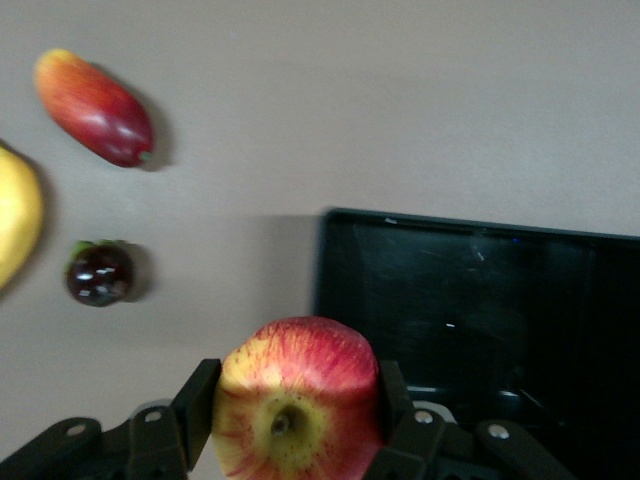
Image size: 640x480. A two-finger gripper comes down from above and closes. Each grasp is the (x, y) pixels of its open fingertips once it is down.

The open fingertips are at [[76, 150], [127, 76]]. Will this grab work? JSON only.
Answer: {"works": true}

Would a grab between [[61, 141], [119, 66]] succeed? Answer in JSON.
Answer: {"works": true}

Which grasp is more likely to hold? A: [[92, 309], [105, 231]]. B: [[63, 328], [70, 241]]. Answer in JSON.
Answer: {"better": "A", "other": "slips"}

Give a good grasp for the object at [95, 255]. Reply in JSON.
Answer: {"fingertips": [[91, 234], [122, 311]]}

